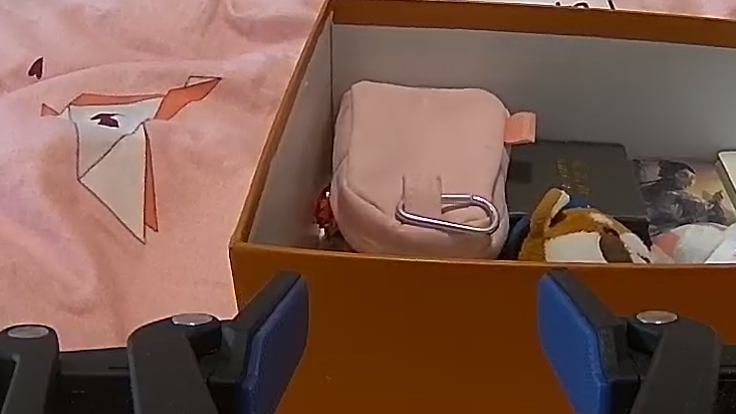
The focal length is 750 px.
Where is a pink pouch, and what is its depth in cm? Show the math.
Pixel: (421, 160)
Opposite edges: (333, 164), (505, 177)
Size in the image = sqrt((505 - 333)^2 + (177 - 164)^2) = 172 px
Physical size: about 8.1 cm
Distance = focal length * physical size / size in the image = 750 * 8.1 / 172 = 35.3 cm
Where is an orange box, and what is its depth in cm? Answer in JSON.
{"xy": [426, 387], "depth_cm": 22.4}
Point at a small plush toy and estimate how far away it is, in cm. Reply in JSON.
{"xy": [565, 233], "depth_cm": 31.0}
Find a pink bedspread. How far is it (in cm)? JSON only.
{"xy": [41, 138], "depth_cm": 35.0}
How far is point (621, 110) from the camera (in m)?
0.417
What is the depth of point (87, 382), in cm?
8.7
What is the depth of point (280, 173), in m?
0.266
